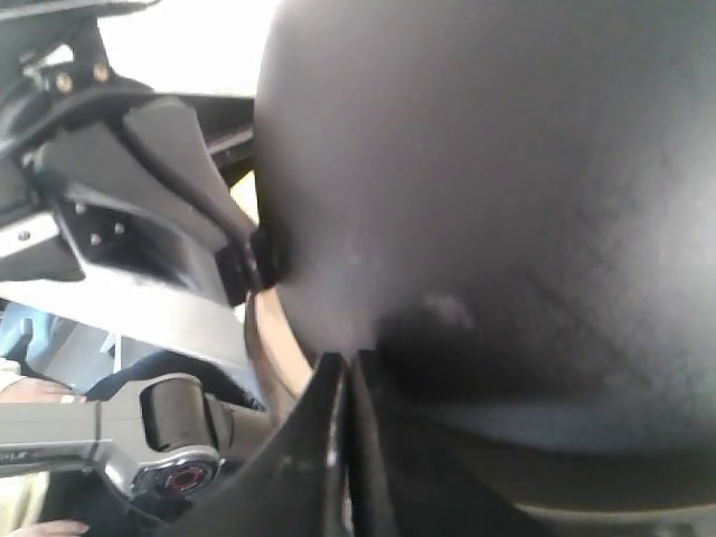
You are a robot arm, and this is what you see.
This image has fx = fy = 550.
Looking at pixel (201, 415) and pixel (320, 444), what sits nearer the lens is pixel (320, 444).
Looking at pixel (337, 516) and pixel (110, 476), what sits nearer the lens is pixel (337, 516).
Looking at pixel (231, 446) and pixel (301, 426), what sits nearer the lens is pixel (301, 426).
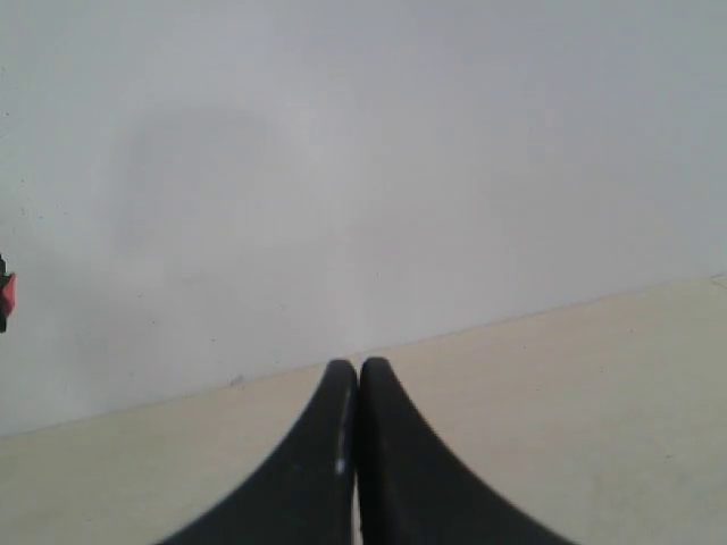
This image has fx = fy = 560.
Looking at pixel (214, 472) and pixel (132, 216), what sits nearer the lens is pixel (214, 472).
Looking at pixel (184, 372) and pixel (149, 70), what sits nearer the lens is pixel (149, 70).
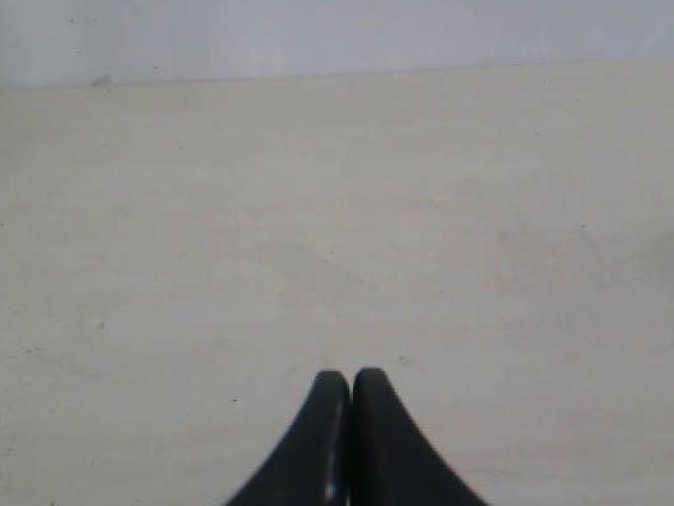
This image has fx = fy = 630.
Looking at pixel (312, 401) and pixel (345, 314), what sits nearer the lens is pixel (312, 401).
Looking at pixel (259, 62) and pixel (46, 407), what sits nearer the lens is pixel (46, 407).
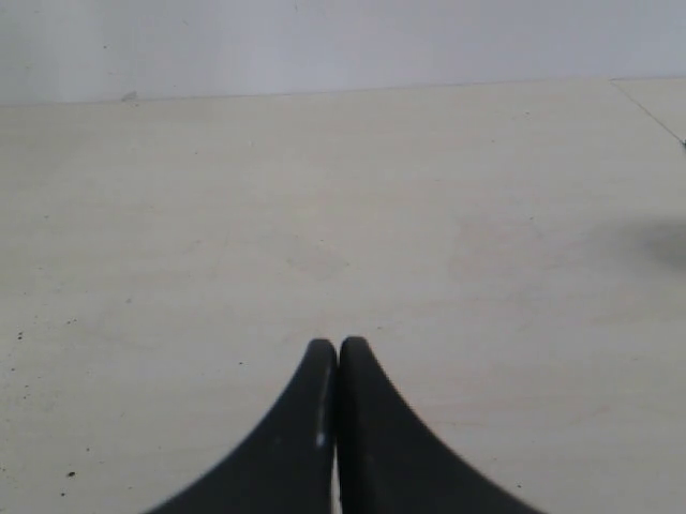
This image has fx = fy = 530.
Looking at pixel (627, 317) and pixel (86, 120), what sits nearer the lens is pixel (627, 317).
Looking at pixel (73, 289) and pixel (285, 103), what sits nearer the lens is pixel (73, 289).
